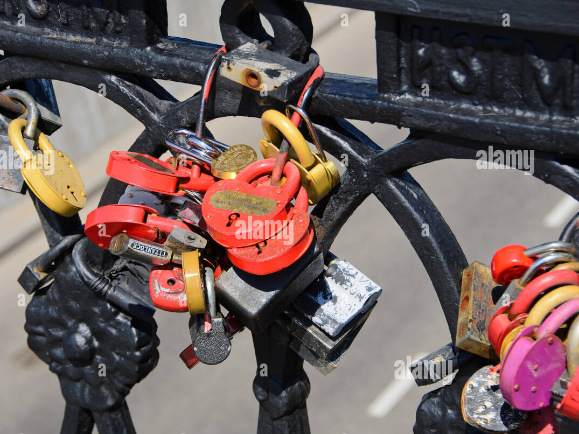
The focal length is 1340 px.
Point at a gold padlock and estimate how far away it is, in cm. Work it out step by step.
Location: (299, 152)
Edge pixels: (266, 110), (329, 191)
Apparent size = sqrt((329 - 266)^2 + (191 - 110)^2) = 103 px
Real size ≈ 7.8 cm
Distance from the camera = focal length * real size / apparent size = 1340 * 7.8 / 103 = 101.5 cm
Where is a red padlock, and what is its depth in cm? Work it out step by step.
Location: (155, 173)
Edge pixels: (107, 163), (211, 184)
Apparent size = sqrt((211 - 107)^2 + (184 - 163)^2) = 106 px
Real size ≈ 8.3 cm
Distance from the camera = focal length * real size / apparent size = 1340 * 8.3 / 106 = 104.9 cm
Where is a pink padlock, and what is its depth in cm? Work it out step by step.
Location: (531, 370)
Edge pixels: (516, 408), (546, 334)
Apparent size = sqrt((546 - 516)^2 + (408 - 334)^2) = 80 px
Real size ≈ 5.5 cm
Distance from the camera = focal length * real size / apparent size = 1340 * 5.5 / 80 = 92.1 cm
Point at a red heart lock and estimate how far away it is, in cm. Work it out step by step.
Location: (127, 224)
Edge pixels: (84, 224), (185, 224)
Apparent size = 185 - 84 = 101 px
Real size ≈ 8.0 cm
Distance from the camera = focal length * real size / apparent size = 1340 * 8.0 / 101 = 106.1 cm
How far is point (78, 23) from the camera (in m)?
1.108
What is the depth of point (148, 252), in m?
1.066
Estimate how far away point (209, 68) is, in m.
1.035
